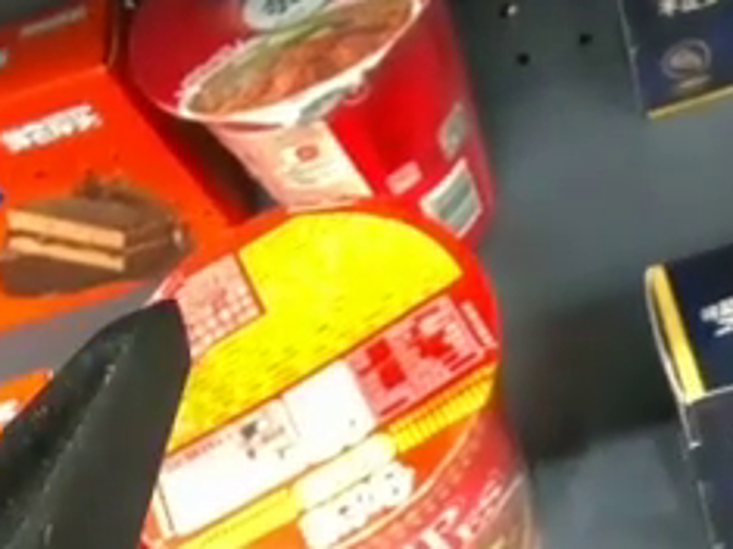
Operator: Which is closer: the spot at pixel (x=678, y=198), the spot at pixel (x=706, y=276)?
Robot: spot at pixel (x=706, y=276)
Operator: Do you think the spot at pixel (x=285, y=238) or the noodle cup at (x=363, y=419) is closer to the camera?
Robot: noodle cup at (x=363, y=419)
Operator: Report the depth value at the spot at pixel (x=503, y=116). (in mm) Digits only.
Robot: 412
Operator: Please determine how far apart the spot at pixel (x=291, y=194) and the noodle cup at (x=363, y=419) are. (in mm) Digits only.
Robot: 127
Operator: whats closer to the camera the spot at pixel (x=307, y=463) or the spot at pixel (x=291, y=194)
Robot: spot at pixel (x=307, y=463)
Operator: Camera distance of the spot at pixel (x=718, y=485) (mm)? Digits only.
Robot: 218
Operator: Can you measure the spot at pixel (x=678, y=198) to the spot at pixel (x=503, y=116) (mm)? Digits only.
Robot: 84
